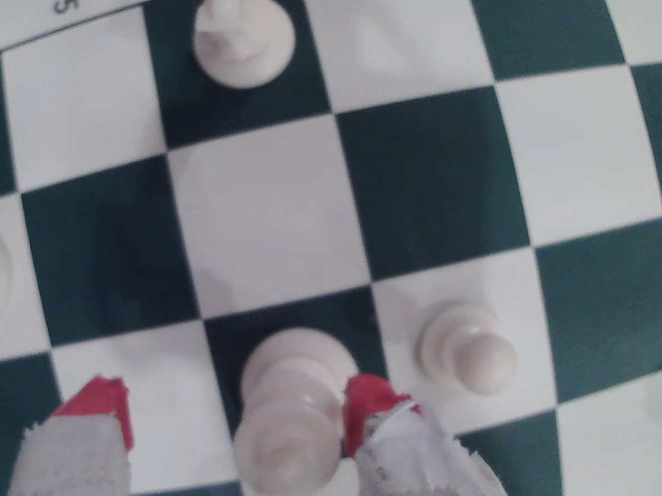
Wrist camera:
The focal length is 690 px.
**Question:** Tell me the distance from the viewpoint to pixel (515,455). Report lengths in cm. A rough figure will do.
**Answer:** 15 centimeters.

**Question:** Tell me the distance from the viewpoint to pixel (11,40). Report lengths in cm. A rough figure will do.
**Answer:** 15 centimeters.

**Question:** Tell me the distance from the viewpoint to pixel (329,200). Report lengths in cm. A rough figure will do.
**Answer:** 15 centimeters.

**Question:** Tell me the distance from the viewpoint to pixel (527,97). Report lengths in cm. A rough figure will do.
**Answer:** 15 centimeters.

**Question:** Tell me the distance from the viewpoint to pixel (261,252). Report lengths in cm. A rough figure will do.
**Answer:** 15 centimeters.

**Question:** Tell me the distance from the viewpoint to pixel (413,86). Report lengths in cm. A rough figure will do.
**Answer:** 15 centimeters.

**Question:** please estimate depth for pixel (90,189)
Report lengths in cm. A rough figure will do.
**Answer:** 15 centimeters.

